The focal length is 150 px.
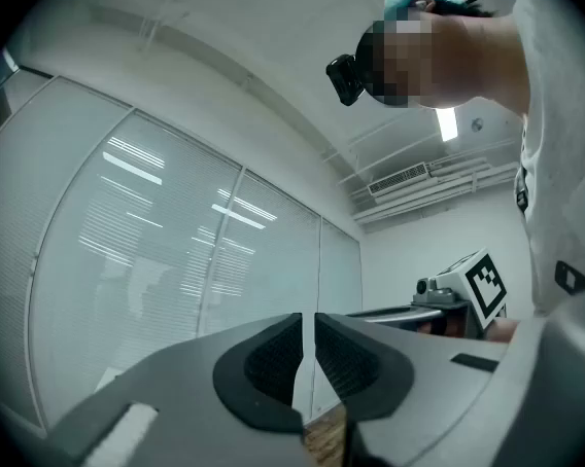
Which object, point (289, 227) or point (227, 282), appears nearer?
point (227, 282)

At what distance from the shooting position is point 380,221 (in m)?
2.545

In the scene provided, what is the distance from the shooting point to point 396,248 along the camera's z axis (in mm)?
2158

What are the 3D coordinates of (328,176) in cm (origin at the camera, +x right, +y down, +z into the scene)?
(54.5, -89.7, 231.0)

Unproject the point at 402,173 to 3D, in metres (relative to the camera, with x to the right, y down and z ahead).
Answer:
(1.439, -0.817, 1.715)

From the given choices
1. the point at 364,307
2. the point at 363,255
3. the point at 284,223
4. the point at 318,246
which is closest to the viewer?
the point at 284,223

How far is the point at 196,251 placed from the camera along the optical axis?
3.001 ft

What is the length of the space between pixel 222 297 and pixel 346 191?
2.504 m

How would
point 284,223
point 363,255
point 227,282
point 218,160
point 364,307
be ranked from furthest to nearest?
point 363,255
point 364,307
point 284,223
point 218,160
point 227,282

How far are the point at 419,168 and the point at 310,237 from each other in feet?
5.502

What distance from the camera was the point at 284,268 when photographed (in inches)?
52.56

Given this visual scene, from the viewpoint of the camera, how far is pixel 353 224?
2483 millimetres

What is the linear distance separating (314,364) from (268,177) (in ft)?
6.168

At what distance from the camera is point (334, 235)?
199.6cm

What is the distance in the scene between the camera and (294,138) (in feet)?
6.491

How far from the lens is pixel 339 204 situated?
2314 millimetres

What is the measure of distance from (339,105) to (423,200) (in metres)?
1.711

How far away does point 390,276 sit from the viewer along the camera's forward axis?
201.2 centimetres

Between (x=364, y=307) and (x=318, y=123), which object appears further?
(x=364, y=307)

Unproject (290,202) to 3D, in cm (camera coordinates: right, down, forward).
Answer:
(-1.8, -33.1, 161.6)

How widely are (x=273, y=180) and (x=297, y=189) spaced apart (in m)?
0.329

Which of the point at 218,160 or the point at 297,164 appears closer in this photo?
the point at 218,160

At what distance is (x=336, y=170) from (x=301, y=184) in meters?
1.142
